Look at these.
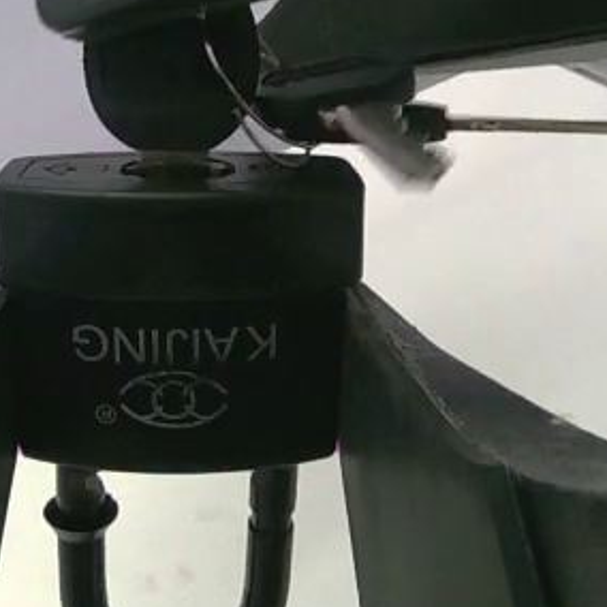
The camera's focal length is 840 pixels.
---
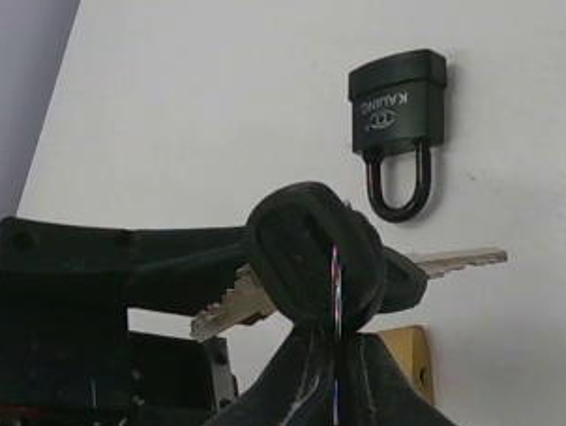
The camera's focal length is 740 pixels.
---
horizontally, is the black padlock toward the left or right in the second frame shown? right
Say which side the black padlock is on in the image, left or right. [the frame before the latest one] left
